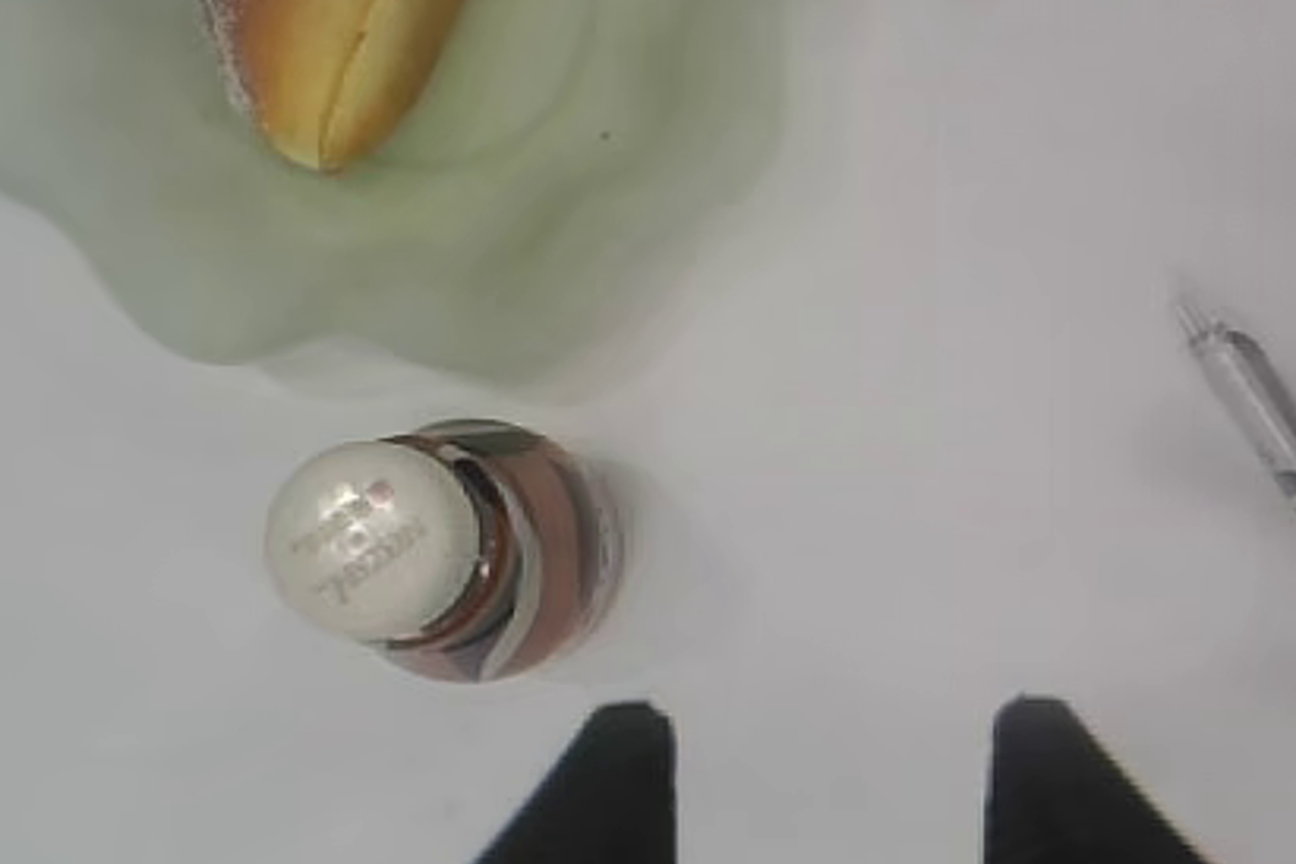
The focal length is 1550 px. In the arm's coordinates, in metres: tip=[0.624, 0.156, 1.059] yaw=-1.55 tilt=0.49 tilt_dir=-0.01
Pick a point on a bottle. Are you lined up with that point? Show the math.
Bottle: pixel (458, 543)
Where the gripper would land: (793, 655)
Error right in the picture ≈ -0.057 m
Error up in the picture ≈ 0.024 m
Picture right, in the arm's axes = (cos(yaw), sin(yaw)) = (cos(-1.55), sin(-1.55)) = (0.021, -1.000)
Picture up, in the arm's axes = (-sin(yaw), cos(yaw)) = (1.000, 0.021)
Move = error right × picture right + error up × picture up = -0.057 × (0.021, -1.000) + 0.024 × (1.000, 0.021) = (0.023, 0.058) m
New position = tip + move = (0.624, 0.156) + (0.023, 0.058) = (0.647, 0.214) m
Length of the move = √(0.023² + 0.058²) = 0.062 m
Lined up (within 0.02 m)? 0.062 ≥ 0.02, so no
